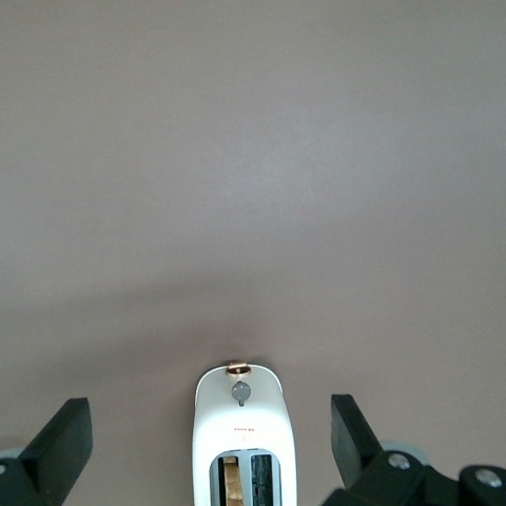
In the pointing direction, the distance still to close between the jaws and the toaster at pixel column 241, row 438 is 32.0 cm.
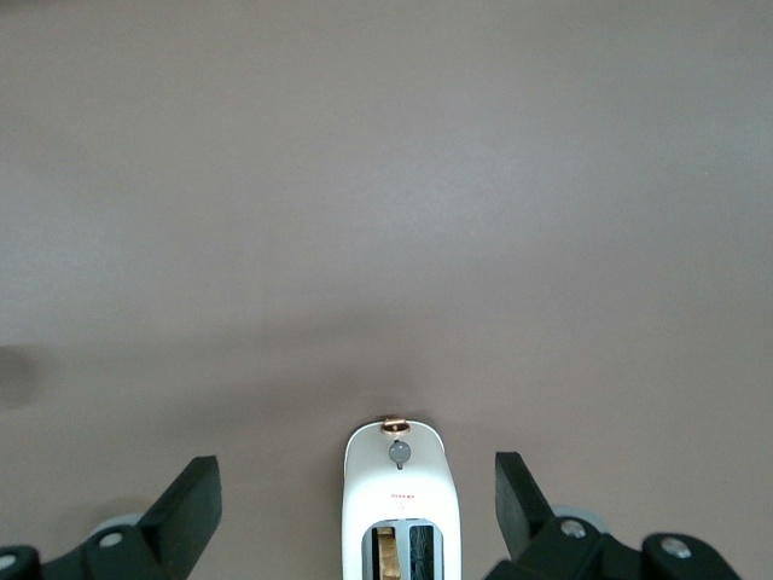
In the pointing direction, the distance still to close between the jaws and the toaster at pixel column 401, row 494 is 32.2 cm.
